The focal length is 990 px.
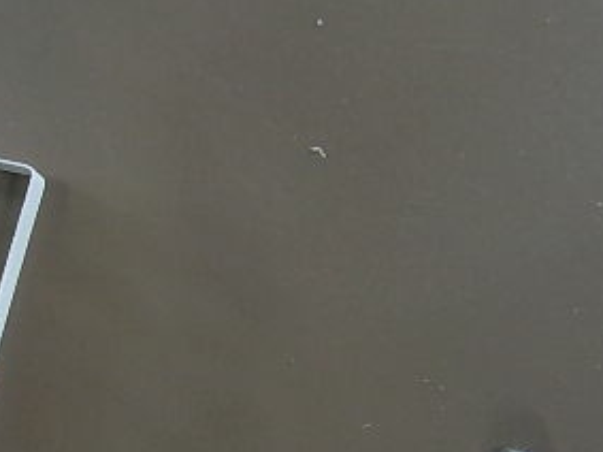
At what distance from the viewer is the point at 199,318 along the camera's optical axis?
43.5cm

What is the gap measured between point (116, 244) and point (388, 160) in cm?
12.9

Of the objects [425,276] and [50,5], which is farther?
[50,5]

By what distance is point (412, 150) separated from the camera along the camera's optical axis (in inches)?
17.58

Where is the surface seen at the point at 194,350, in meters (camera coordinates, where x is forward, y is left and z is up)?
(0.431, 0.047, -0.055)

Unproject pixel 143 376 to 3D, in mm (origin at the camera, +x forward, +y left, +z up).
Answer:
(430, 69, -66)

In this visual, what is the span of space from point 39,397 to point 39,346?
0.023m

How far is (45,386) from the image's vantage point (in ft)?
1.419

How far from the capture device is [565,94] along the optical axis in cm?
44.7

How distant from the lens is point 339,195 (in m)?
0.444

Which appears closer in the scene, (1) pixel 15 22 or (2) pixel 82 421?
(2) pixel 82 421

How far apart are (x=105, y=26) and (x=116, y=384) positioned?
0.173 meters

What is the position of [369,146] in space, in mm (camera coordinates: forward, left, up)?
(449, -30, 36)

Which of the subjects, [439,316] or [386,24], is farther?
[386,24]

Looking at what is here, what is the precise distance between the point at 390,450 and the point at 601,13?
0.707ft

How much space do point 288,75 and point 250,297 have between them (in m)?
0.105

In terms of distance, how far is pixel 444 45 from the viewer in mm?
458

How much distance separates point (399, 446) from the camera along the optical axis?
414 mm

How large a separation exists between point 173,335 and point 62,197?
3.36 inches

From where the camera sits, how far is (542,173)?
0.439 metres

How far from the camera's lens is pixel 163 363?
0.431 meters
